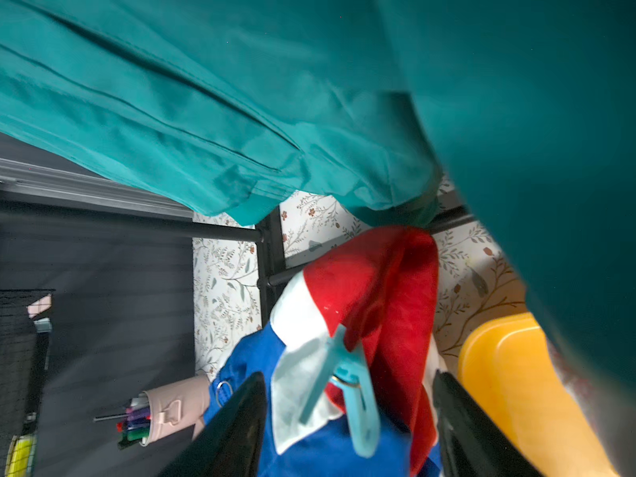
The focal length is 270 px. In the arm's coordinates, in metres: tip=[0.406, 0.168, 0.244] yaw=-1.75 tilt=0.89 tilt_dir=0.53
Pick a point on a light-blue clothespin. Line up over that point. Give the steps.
Light-blue clothespin: at (358, 396)
Where the gripper would land: (479, 329)
Error right in the picture ≈ -0.018 m
Error up in the picture ≈ -0.014 m
Picture right, in the arm's axes = (cos(yaw), sin(yaw)) = (cos(-1.75), sin(-1.75)) = (-0.178, -0.984)
Picture up, in the arm's axes = (-sin(yaw), cos(yaw)) = (0.984, -0.178)
Move = error right · picture right + error up · picture up = -0.018 · (-0.178, -0.984) + (-0.014) · (0.984, -0.178) = (-0.011, 0.020) m
New position = tip + move = (0.406, 0.168) + (-0.011, 0.020) = (0.395, 0.188) m
Distance to move = √((-0.011)² + 0.020²) = 0.023 m
Lined up already (within 0.02 m)? 0.023 ≥ 0.02, so no
